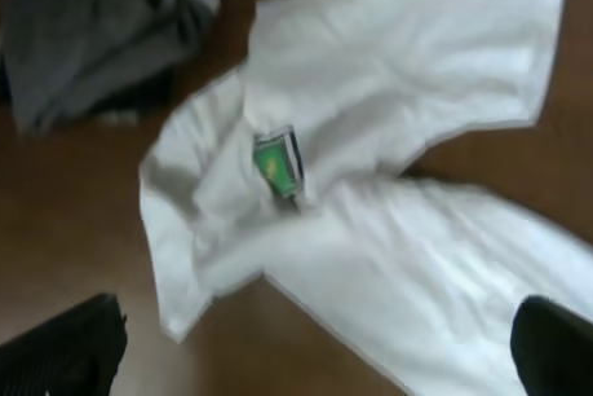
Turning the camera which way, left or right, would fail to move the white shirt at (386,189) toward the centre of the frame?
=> Left
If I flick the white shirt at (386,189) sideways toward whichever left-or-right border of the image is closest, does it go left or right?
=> Right
